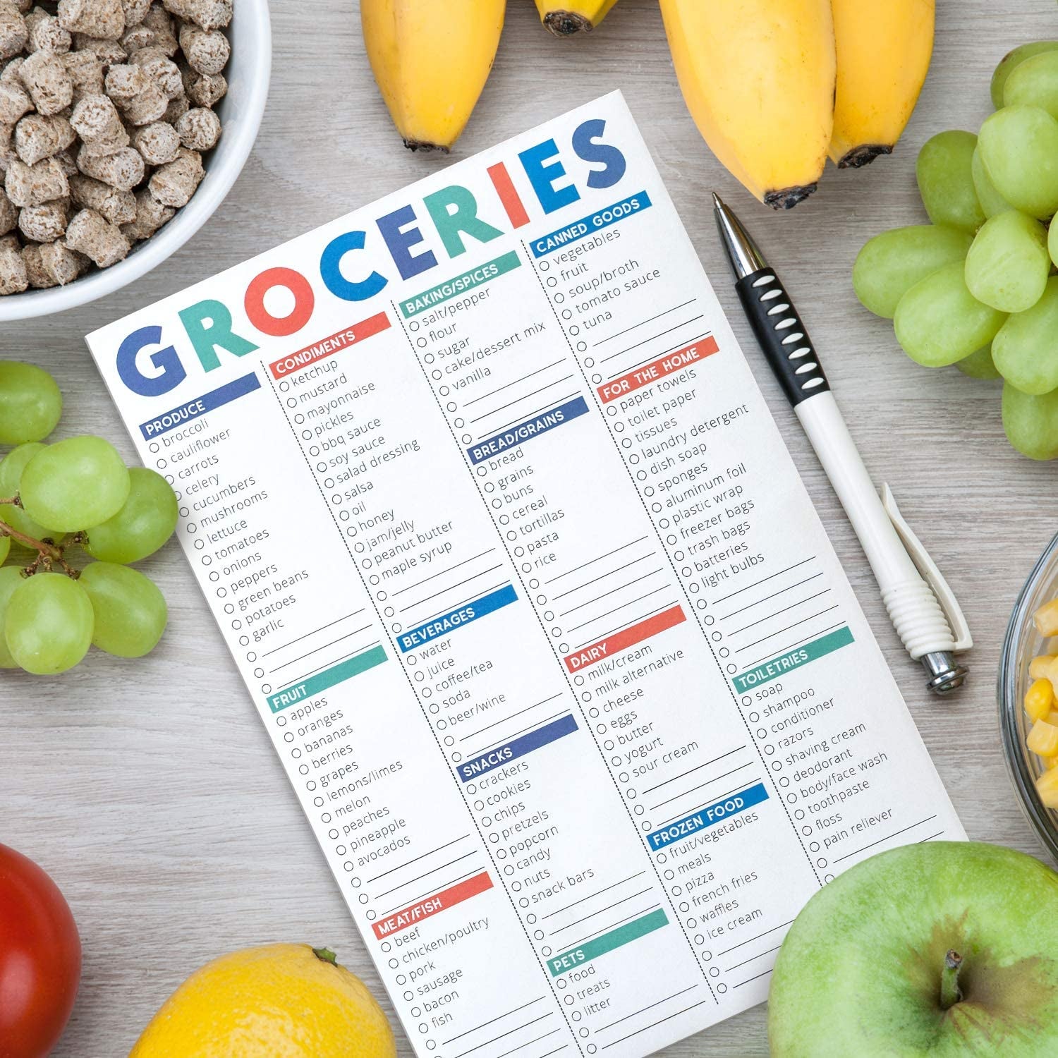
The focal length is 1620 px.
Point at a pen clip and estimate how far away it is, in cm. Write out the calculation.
Location: (928, 573)
Endpoints: (882, 487), (970, 645)
Size in the image = sqrt((970 - 882)**2 + (645 - 487)**2) = 181 px
Actual size ~ 4.7 cm
Depth = focal length * actual size / size in the image = 1620 * 4.7 / 181 = 42.1 cm
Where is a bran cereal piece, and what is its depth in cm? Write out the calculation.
Location: (113, 167)
Endpoints: (77, 162), (144, 171)
Size in the image = sqrt((144 - 77)**2 + (171 - 162)**2) = 68 px
Actual size ~ 1.6 cm
Depth = focal length * actual size / size in the image = 1620 * 1.6 / 68 = 38.1 cm
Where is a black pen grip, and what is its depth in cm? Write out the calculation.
Location: (782, 336)
Endpoints: (751, 272), (810, 396)
Size in the image = sqrt((810 - 751)**2 + (396 - 272)**2) = 137 px
Actual size ~ 3.5 cm
Depth = focal length * actual size / size in the image = 1620 * 3.5 / 137 = 41.4 cm
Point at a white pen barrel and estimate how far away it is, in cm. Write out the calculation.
Location: (876, 530)
Endpoints: (810, 399), (935, 651)
Size in the image = sqrt((935 - 810)**2 + (651 - 399)**2) = 281 px
Actual size ~ 7.2 cm
Depth = focal length * actual size / size in the image = 1620 * 7.2 / 281 = 41.5 cm
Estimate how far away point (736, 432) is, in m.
0.41
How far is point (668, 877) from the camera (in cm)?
40.5
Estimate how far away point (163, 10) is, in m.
0.39
